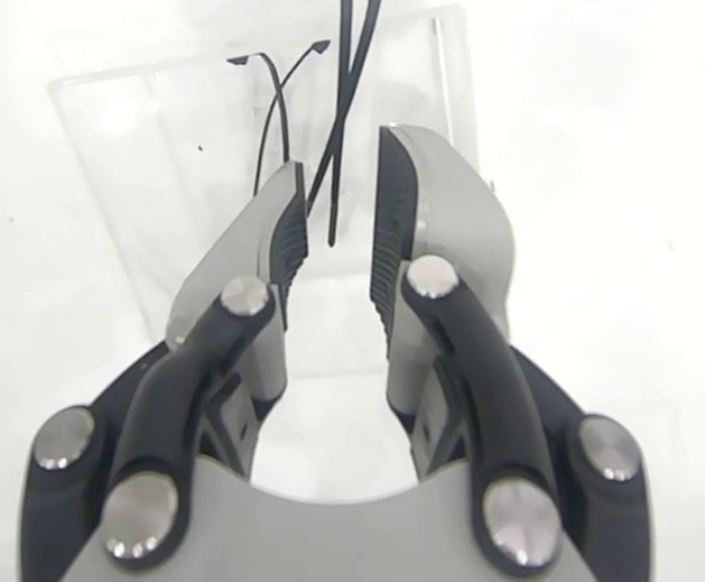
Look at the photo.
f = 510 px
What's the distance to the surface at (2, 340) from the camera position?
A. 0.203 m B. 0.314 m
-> A
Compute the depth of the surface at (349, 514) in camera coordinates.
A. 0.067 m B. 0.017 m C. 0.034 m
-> A
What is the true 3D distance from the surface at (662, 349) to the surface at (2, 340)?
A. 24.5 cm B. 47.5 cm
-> A
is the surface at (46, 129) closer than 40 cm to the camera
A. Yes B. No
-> A
